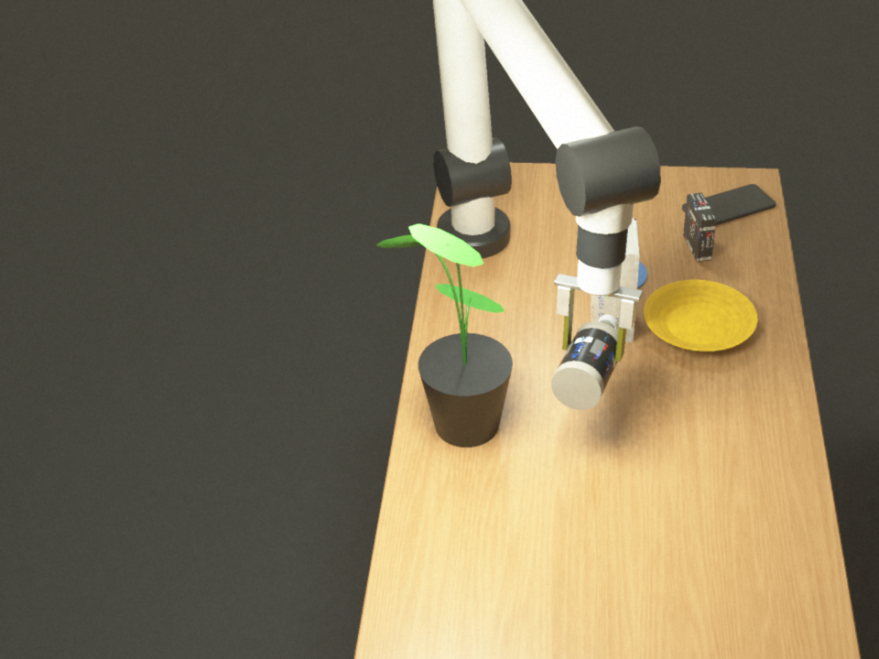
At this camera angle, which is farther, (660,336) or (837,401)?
(837,401)

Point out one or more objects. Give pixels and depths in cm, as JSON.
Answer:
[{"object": "bottle", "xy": [587, 364], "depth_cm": 180.6}, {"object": "plate", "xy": [700, 315], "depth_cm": 213.1}]

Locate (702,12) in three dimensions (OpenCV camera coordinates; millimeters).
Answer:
(846, -1020, 4343)

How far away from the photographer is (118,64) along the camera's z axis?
13.836 feet

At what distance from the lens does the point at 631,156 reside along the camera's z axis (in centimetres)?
167.5

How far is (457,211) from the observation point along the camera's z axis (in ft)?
7.376

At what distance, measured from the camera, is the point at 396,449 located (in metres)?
1.933

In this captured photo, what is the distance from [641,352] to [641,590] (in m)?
0.463

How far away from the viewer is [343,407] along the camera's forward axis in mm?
2986

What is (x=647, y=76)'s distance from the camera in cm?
404.4

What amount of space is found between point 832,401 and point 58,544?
166.3cm

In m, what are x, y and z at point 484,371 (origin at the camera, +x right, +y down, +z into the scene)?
(0.063, 0.058, 1.876)

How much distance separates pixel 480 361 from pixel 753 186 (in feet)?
2.515

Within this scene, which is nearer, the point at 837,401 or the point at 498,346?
the point at 498,346

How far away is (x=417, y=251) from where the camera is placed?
3418mm

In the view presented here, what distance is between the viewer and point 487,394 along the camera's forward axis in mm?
1848

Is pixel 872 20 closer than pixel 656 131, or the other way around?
pixel 656 131

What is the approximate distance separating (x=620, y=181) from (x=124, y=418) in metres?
1.646
